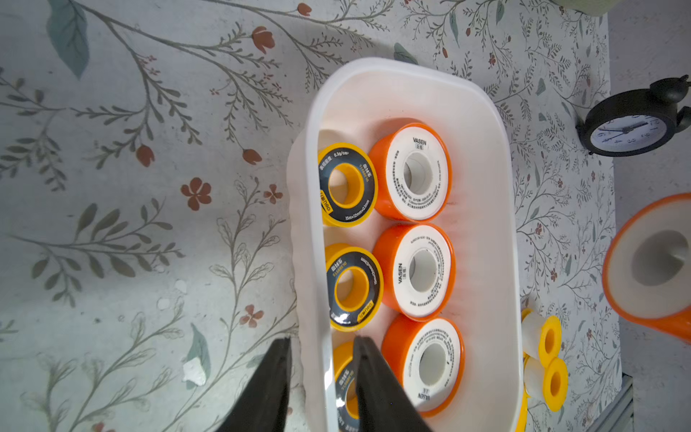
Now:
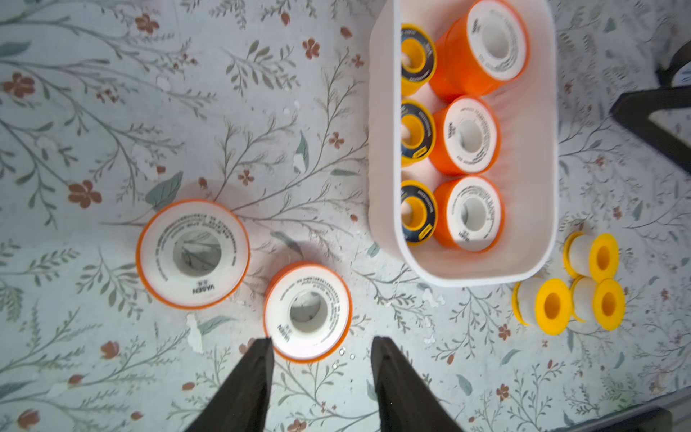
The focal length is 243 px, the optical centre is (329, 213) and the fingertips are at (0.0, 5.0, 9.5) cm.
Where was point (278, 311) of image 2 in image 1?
out of view
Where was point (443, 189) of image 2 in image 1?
[396, 340]
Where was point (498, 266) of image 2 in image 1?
[463, 425]
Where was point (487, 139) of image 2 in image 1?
[441, 266]
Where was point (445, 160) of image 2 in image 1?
[396, 308]
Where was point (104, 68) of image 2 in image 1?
out of view
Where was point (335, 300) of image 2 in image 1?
out of view
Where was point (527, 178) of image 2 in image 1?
[487, 310]
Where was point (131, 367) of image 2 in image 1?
out of view
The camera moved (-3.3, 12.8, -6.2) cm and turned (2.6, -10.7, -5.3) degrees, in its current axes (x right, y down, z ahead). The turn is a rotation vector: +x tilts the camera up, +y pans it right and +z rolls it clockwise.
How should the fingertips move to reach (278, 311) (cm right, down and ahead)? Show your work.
Match in image 1: out of view, so can't triangulate
Estimated depth ≈ 18.1 cm
Right of the camera ≈ -3.8 cm
Down from the camera ≈ 6.8 cm
From the fingertips = (right, down, depth) - fingertips = (-3.8, 6.8, 18.1) - (0.0, 5.0, 9.5) = (-3.8, 1.8, 8.6) cm
Between the fingers? no
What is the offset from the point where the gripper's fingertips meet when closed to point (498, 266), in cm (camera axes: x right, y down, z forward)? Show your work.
Match in image 1: (463, 425)
Lens distortion: small
Corrected for the turn = (463, 425) rotated by (-2.6, 10.7, 5.3) degrees = (512, 491)
Shift in y = 491 - 266 = 225 px
Pixels from centre = 491 - 213 = 278 px
Depth = (focal length × move down - pixels from centre × move ahead) / shift = (243 × 12.8 - 278 × (-6.2)) / 225 = (3110.4 - (-1723.6)) / 225 = 4834 / 225 = 21.5 cm
Right of the camera ≈ 15.1 cm
Down from the camera ≈ 4.4 cm
From the fingertips = (right, down, depth) - fingertips = (15.1, 4.4, 21.5) - (0.0, 5.0, 9.5) = (15.1, -0.6, 12.0) cm
Between the fingers? no
